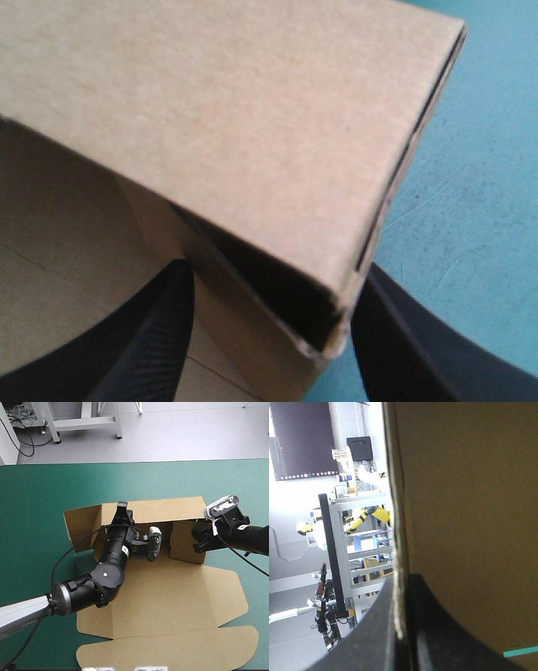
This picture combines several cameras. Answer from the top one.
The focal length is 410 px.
Operator: When you look at this photo, can you tell me which of the two, the spot at <132, 322> or the spot at <523, 31>, is positioned farther away from the camera that took it?
Robot: The spot at <523, 31>
Operator: Which is closer to the camera if you compare the spot at <88, 382> and the spot at <495, 82>?
Robot: The spot at <88, 382>
Operator: how far is the spot at <419, 243> from the spot at <88, 382> in real life
(in metres) Roughly is fine.
Robot: 0.25 m
Operator: Is the spot at <136, 328> nearer the camera than the spot at <419, 243>, or is it the reverse?
Robot: The spot at <136, 328>
Operator: Work out how far the spot at <495, 82> is from the spot at <136, 328>. (in metres) Roughly is fine.
Robot: 0.34 m
